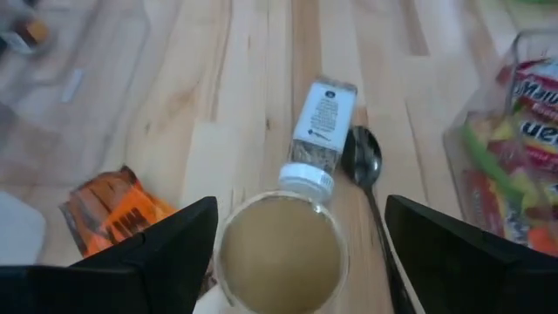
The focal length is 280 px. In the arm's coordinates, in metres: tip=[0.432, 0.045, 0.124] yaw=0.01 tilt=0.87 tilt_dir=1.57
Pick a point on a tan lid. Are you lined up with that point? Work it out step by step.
Tan lid: pixel (279, 254)
Going straight down, the gripper lands at: (302, 226)
Gap right in the image ≈ -0.011 m
Gap up in the image ≈ -0.013 m
Image right, in the arm's axes = (cos(yaw), sin(yaw)) = (cos(0.01), sin(0.01)) = (1.000, 0.010)
Image up, in the arm's axes = (-sin(yaw), cos(yaw)) = (-0.010, 1.000)
Move = gap right * image right + gap up * image up = -0.011 * (1.000, 0.010) + (-0.013) * (-0.010, 1.000) = (-0.011, -0.013) m
New position = tip + move = (0.432, 0.045) + (-0.011, -0.013) = (0.421, 0.032) m
Length of the move = sqrt((-0.011)^2 + (-0.013)^2) = 0.017 m
Lined up (within 0.02 m)? 0.017 < 0.02, so yes
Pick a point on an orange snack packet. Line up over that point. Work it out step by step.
Orange snack packet: pixel (112, 212)
Going straight down, the gripper lands at: (302, 226)
Gap right in the image ≈ -0.139 m
Gap up in the image ≈ 0.033 m
Image right, in the arm's axes = (cos(yaw), sin(yaw)) = (cos(0.01), sin(0.01)) = (1.000, 0.010)
Image up, in the arm's axes = (-sin(yaw), cos(yaw)) = (-0.010, 1.000)
Move = gap right * image right + gap up * image up = -0.139 * (1.000, 0.010) + 0.033 * (-0.010, 1.000) = (-0.139, 0.032) m
New position = tip + move = (0.432, 0.045) + (-0.139, 0.032) = (0.293, 0.077) m
Length of the move = sqrt((-0.139)^2 + 0.032^2) = 0.143 m
Already lined up (within 0.02 m)? 0.143 >= 0.02, so no
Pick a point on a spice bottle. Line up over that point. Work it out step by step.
Spice bottle: pixel (320, 120)
Going straight down, the gripper lands at: (302, 226)
Gap right in the image ≈ 0.023 m
Gap up in the image ≈ 0.108 m
Image right, in the arm's axes = (cos(yaw), sin(yaw)) = (cos(0.01), sin(0.01)) = (1.000, 0.010)
Image up, in the arm's axes = (-sin(yaw), cos(yaw)) = (-0.010, 1.000)
Move = gap right * image right + gap up * image up = 0.023 * (1.000, 0.010) + 0.108 * (-0.010, 1.000) = (0.022, 0.108) m
New position = tip + move = (0.432, 0.045) + (0.022, 0.108) = (0.454, 0.153) m
Length of the move = sqrt(0.022^2 + 0.108^2) = 0.110 m
Already lined up (within 0.02 m)? 0.110 >= 0.02, so no
